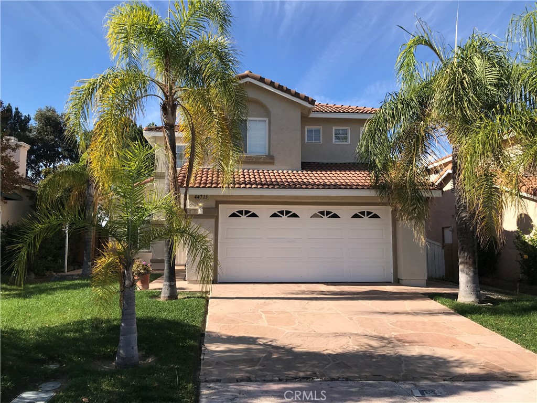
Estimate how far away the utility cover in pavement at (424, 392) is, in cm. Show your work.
Edges: (412, 392), (440, 392)
True size: about 35.3 cm
Apparent size = 440 - 412 = 28 px
Focal length: about 410 px
Distance = focal length * true size / apparent size = 410 * 35.3 / 28 = 516.9 cm
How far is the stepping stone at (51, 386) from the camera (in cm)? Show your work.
Edges: (38, 388), (61, 384)
True size: about 28.4 cm
Apparent size = sqrt((61 - 38)^2 + (388 - 384)^2) = 23 px
Distance = focal length * true size / apparent size = 410 * 28.4 / 23 = 506.3 cm
